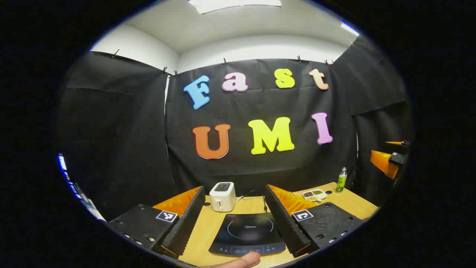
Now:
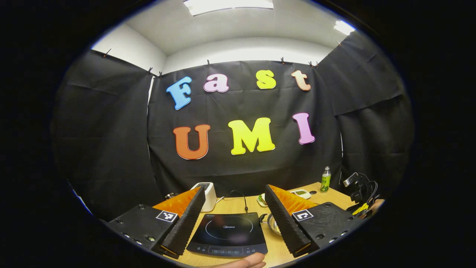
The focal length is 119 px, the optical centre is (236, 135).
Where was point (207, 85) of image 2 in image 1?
[226, 84]
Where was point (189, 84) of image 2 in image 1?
[207, 83]
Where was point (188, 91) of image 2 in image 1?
[206, 90]
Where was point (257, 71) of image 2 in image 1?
[275, 70]
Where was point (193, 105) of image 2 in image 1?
[212, 104]
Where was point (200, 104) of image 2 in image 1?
[220, 103]
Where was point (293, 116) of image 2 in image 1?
[312, 115]
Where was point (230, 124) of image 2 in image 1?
[250, 123]
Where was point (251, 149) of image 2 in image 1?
[271, 149]
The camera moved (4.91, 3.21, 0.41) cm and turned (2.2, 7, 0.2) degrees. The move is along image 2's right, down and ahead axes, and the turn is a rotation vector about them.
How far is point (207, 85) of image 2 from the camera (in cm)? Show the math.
Match in image 1: (226, 84)
Lens distortion: too large to triangulate
Depth by eye: about 98.4 cm
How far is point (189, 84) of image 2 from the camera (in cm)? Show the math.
Match in image 1: (207, 83)
Lens distortion: too large to triangulate
Depth by eye: about 98.2 cm
